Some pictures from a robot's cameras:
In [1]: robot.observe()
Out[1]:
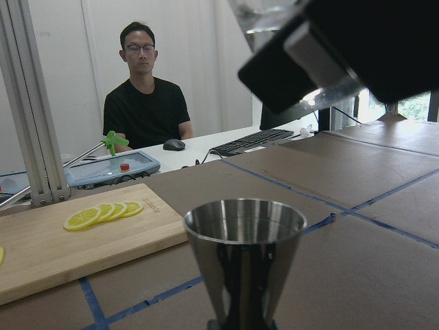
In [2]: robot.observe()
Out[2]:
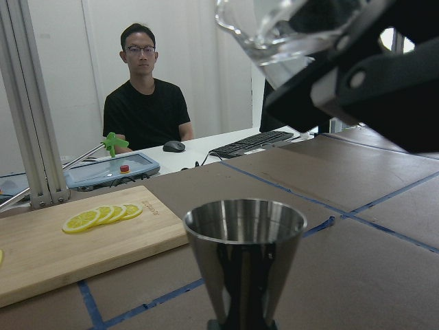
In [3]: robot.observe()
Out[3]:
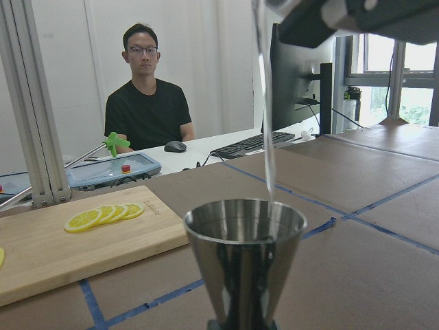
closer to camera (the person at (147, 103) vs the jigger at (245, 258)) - the jigger
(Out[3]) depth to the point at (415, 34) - 10 cm
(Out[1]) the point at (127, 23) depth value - 243 cm
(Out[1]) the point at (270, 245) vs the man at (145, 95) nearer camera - the point at (270, 245)
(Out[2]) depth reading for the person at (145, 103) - 174 cm
